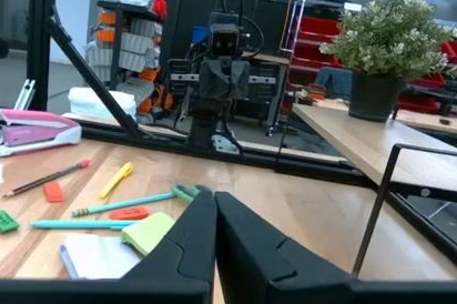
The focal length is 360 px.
Q: In a 180-degree rotated copy of this photo, is the gripper to the right of the teal pen located at <50, 224>?
A: no
Q: If the image were rotated 180 degrees, which side would the teal pen located at <50, 224> be on, right or left?
A: right
